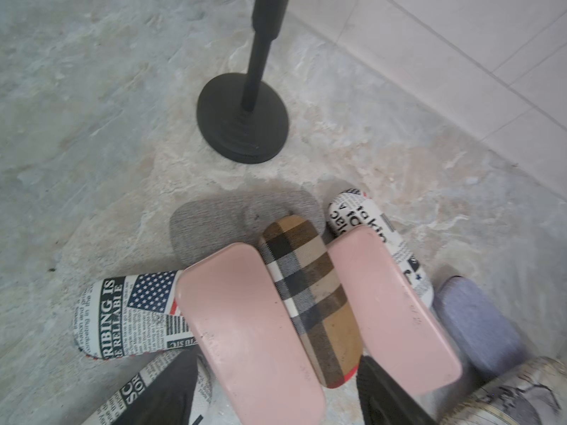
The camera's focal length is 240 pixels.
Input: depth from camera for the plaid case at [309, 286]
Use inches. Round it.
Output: As far as I can tell, the plaid case at [309, 286] is 8 inches from the camera.
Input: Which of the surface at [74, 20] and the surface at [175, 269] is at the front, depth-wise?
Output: Out of the surface at [74, 20] and the surface at [175, 269], closest to the camera is the surface at [175, 269].
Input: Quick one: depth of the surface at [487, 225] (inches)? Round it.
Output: In camera coordinates, the surface at [487, 225] has a depth of 15 inches.
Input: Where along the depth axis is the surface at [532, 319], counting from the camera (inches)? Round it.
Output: In camera coordinates, the surface at [532, 319] has a depth of 14 inches.
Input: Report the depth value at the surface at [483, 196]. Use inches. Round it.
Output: From the viewpoint of this photo, the surface at [483, 196] is 16 inches away.
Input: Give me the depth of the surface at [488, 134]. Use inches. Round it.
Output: Measured from the camera, the surface at [488, 134] is 18 inches away.
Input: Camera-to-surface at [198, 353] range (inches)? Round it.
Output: The image puts the surface at [198, 353] at a depth of 7 inches.
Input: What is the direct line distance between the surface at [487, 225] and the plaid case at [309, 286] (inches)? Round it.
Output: The estimated distance from the plaid case at [309, 286] to the surface at [487, 225] is 14 inches.
